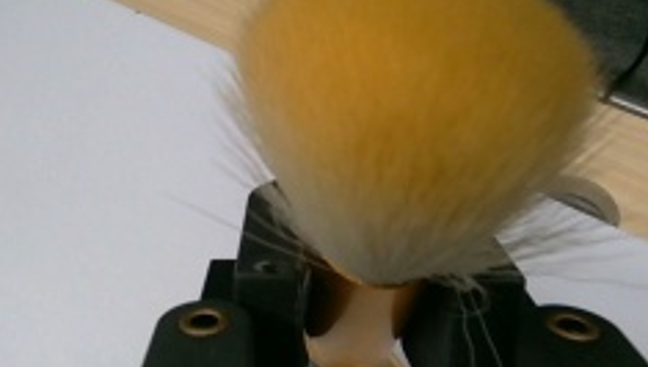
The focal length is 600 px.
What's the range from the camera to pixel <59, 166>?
I'd say 38.5 centimetres.

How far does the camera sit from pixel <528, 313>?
About 7.5 centimetres.

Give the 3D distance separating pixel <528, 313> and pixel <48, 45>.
Estimated: 47.7 centimetres.

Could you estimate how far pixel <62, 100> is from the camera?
Roughly 42.3 centimetres from the viewpoint.

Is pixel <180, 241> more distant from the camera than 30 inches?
No.

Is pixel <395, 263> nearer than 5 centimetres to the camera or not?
No.

